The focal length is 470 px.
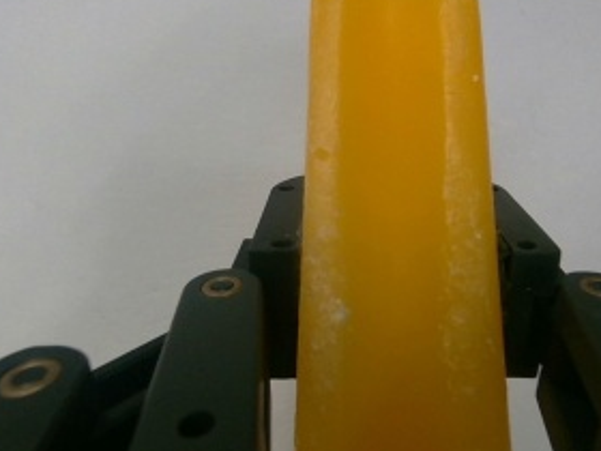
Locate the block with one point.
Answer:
[393,235]

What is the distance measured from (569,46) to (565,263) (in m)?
0.09

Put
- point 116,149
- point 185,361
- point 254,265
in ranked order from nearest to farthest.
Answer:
point 185,361
point 254,265
point 116,149

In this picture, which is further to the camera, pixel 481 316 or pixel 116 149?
pixel 116 149

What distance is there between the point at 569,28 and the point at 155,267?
0.631ft

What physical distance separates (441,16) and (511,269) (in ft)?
0.16

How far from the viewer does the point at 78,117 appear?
7.51 inches

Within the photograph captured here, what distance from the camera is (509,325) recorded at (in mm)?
80

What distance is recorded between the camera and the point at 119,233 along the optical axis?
0.585 ft

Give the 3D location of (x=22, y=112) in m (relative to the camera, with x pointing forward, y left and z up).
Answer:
(0.193, 0.107, 0.044)

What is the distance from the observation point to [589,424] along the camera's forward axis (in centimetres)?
6.5

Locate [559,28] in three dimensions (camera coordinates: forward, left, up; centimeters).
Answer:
(18.4, -10.9, 8.3)

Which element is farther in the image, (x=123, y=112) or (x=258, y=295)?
(x=123, y=112)

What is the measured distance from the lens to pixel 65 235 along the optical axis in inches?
7.08

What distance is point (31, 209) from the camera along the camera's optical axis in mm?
183

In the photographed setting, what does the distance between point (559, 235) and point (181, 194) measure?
5.59 inches

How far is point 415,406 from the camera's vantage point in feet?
0.22

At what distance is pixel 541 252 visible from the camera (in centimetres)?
7.6
